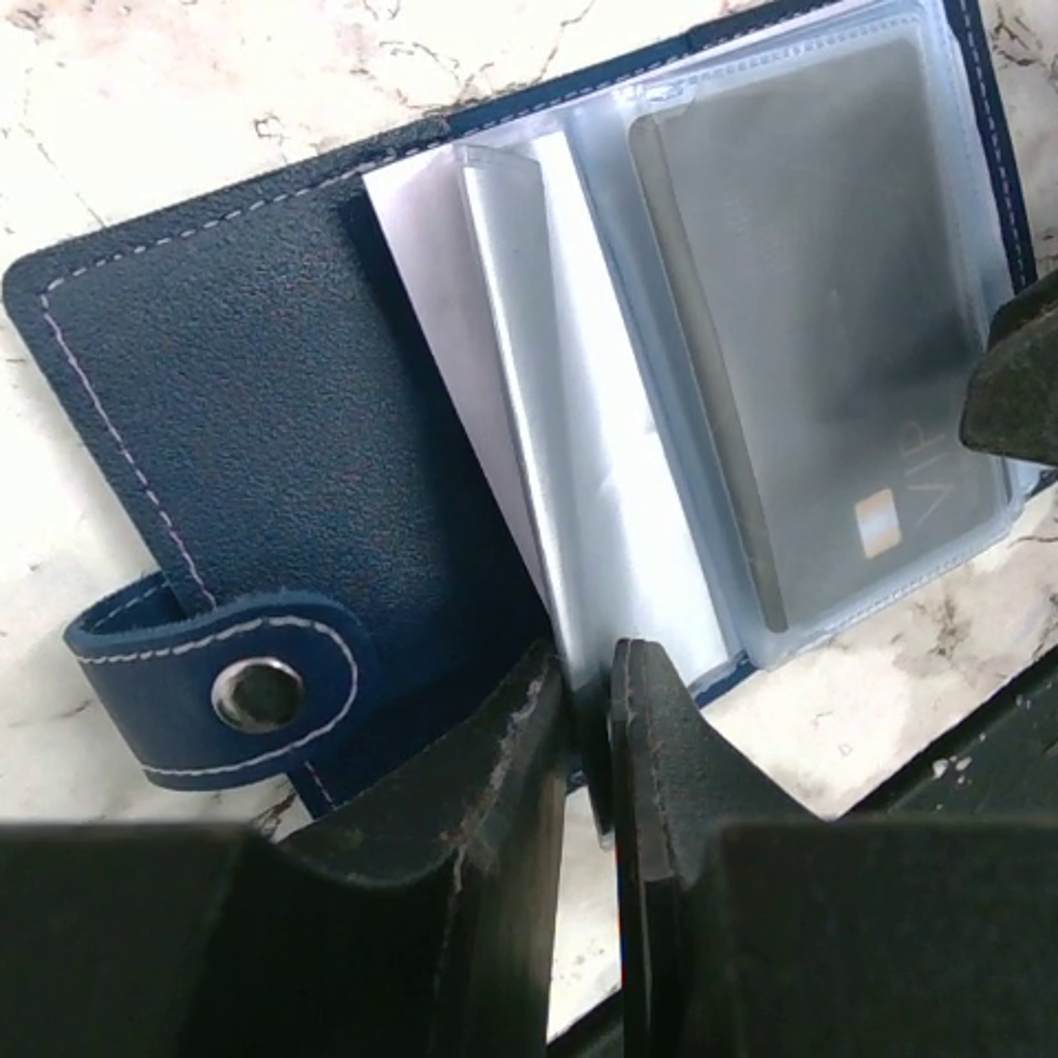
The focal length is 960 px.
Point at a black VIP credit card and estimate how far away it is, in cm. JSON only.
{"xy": [787, 166], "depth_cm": 14.7}
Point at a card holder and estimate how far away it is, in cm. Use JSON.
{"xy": [340, 605], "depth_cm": 12.9}
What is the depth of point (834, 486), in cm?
16.1
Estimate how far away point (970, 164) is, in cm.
16.4
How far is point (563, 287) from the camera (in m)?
0.136
